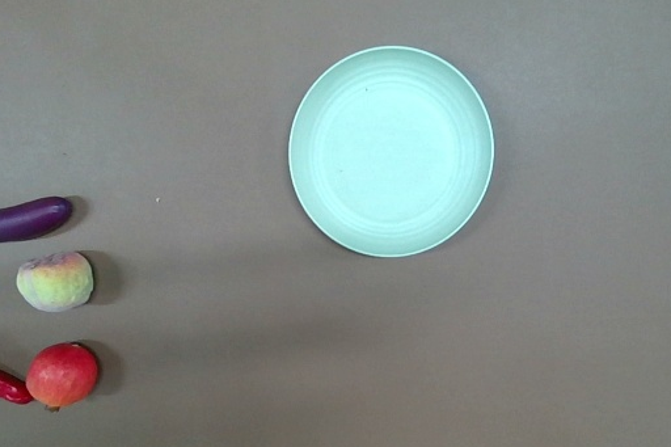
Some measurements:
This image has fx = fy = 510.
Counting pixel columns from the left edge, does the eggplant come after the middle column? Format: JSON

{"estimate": "no"}

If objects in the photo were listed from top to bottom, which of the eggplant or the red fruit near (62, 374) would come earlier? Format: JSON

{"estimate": "the eggplant"}

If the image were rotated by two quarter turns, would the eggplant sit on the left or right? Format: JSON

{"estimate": "right"}

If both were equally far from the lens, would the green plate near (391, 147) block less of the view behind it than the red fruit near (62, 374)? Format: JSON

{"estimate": "no"}

